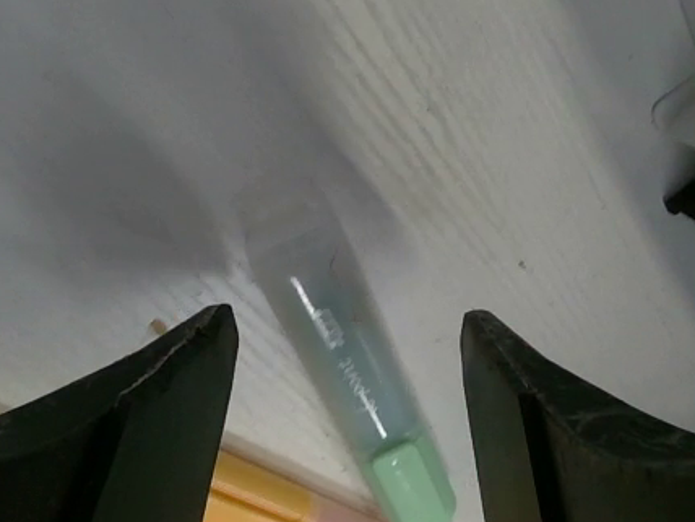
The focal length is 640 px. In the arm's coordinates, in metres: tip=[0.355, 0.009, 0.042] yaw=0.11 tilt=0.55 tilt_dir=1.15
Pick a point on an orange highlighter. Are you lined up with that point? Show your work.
Orange highlighter: pixel (260, 513)
Going straight down, the gripper lands at: (322, 277)
Error right in the picture ≈ -0.023 m
Error up in the picture ≈ -0.069 m
Picture right, in the arm's axes = (cos(yaw), sin(yaw)) = (cos(0.11), sin(0.11)) = (0.994, 0.110)
Picture up, in the arm's axes = (-sin(yaw), cos(yaw)) = (-0.110, 0.994)
Move = error right * picture right + error up * picture up = -0.023 * (0.994, 0.110) + (-0.069) * (-0.110, 0.994) = (-0.015, -0.071) m
Goal = tip + move = (0.355, 0.009) + (-0.015, -0.071) = (0.340, -0.062) m
Length of the move = sqrt((-0.015)^2 + (-0.071)^2) = 0.073 m
Lined up (within 0.02 m)? 0.073 >= 0.02, so no
